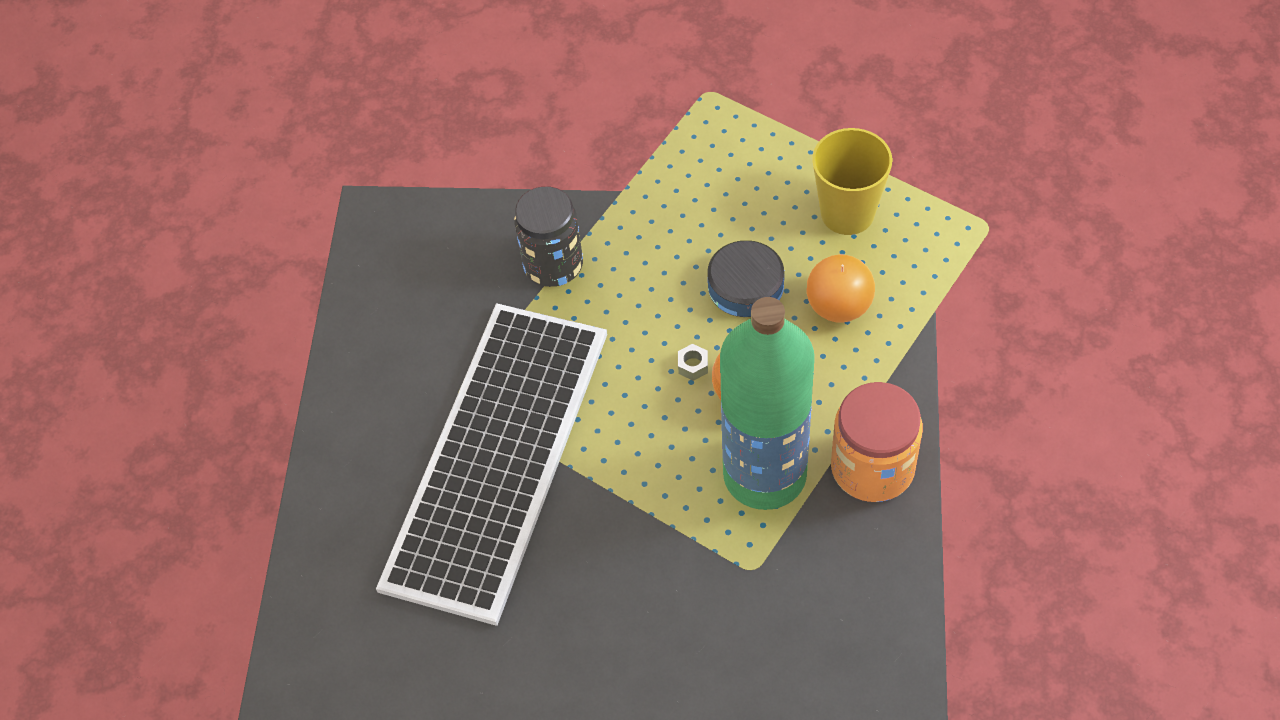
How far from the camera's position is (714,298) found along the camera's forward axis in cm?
185.7

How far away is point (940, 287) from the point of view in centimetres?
186.6

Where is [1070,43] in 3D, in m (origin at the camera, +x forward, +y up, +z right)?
(3.185, 0.601, 0.817)

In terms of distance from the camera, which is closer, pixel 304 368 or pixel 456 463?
pixel 456 463

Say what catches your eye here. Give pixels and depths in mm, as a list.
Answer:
- jar [876, 442]: 1647 mm
- keyboard [493, 465]: 1761 mm

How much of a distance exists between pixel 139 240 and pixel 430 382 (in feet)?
4.673

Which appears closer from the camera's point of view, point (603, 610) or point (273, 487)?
point (603, 610)

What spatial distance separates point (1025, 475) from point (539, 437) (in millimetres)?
1196

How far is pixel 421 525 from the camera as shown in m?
1.730

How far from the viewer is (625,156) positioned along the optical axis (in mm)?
3103

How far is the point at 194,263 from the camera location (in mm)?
3031

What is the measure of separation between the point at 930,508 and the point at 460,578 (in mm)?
486

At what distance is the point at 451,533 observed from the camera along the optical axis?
1.723 m

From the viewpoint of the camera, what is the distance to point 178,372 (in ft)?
9.552

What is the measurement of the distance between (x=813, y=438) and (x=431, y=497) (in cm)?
40.6

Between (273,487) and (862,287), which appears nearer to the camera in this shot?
(862,287)

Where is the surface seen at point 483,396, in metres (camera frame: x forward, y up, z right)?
(1.806, -0.039, -0.168)

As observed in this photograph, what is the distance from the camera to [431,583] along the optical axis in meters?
1.695
